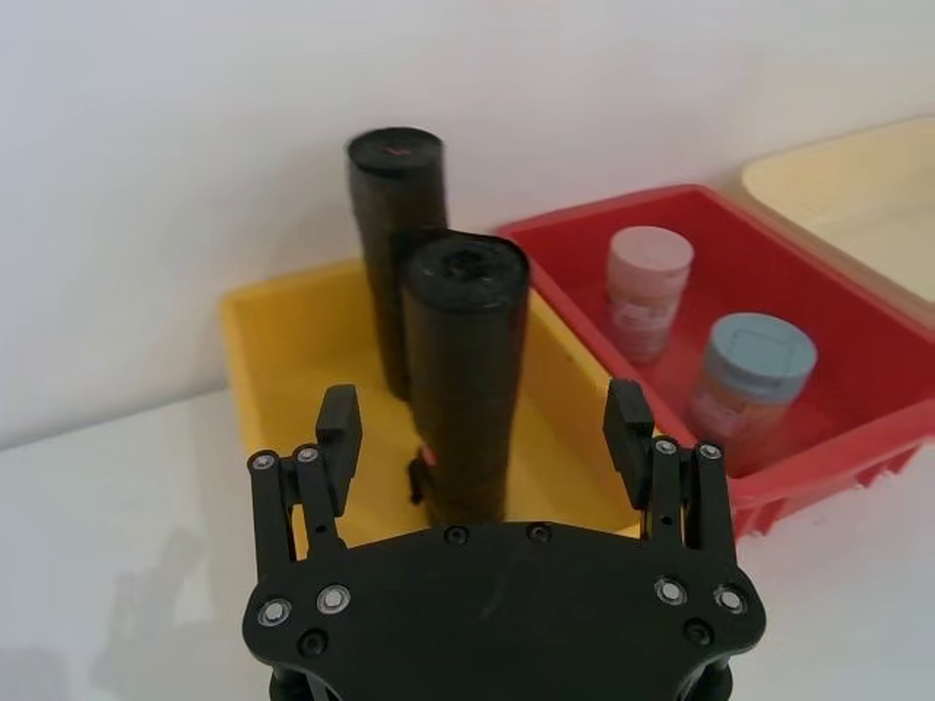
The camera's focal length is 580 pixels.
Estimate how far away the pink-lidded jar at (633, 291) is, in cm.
36.5
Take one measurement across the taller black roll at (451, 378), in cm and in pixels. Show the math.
Physical span ≈ 4.3 cm
Endpoints: (411, 378), (519, 378)
Span in pixels = 519 - 411 = 108 px
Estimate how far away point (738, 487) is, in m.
0.247
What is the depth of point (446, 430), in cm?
23.6
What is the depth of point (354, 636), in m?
0.099
